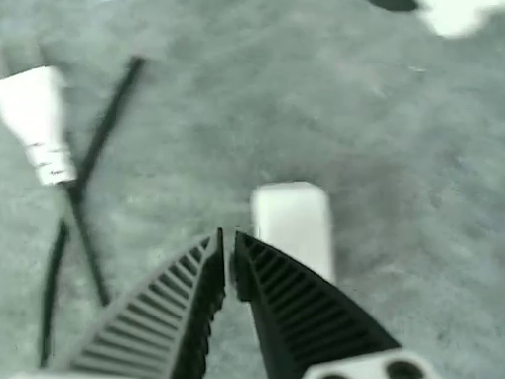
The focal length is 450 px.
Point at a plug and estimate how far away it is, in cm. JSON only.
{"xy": [27, 98], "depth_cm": 15.7}
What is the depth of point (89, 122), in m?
0.166
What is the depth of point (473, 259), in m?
0.164
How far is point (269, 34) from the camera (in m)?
0.168
